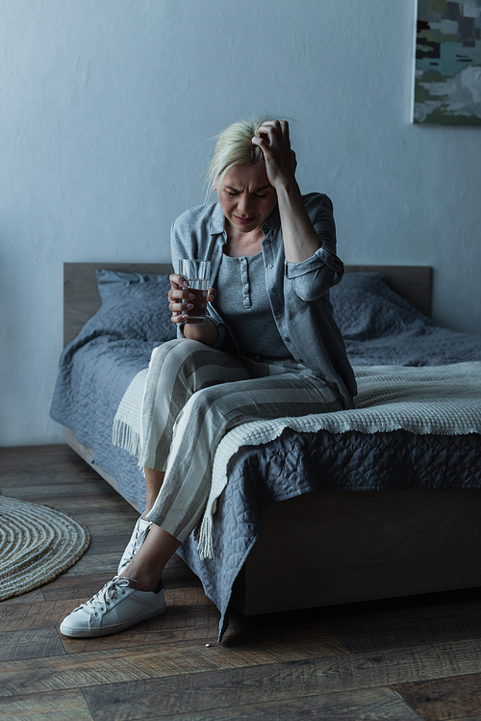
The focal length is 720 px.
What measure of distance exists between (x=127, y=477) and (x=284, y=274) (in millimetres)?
781

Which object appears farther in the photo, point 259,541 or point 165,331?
point 165,331

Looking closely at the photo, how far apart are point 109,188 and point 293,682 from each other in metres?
2.38

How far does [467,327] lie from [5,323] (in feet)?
7.49

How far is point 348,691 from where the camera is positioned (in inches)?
46.8

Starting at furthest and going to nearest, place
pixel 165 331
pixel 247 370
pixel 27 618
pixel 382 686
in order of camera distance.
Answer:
pixel 165 331, pixel 247 370, pixel 27 618, pixel 382 686

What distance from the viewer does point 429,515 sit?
4.93ft

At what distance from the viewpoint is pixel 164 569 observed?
1744 mm

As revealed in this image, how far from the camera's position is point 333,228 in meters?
1.61

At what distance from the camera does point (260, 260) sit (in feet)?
5.47

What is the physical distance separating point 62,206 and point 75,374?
2.54 ft

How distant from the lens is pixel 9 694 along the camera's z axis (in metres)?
1.16

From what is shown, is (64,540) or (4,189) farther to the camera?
(4,189)

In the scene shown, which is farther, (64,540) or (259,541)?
(64,540)

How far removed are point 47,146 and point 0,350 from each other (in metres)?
0.88

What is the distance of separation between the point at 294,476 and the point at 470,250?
2707 millimetres

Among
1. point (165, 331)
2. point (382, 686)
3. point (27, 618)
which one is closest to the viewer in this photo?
point (382, 686)

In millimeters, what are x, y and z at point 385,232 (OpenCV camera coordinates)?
(709, -626, 3529)

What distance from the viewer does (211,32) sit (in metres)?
3.17

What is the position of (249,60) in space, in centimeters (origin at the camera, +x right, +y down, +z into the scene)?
(4, -134, 323)

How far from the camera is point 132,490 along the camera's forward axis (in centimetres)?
197

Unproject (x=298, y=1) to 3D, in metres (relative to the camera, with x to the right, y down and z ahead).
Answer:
(0.26, -1.63, 3.27)

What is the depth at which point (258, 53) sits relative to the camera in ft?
10.6
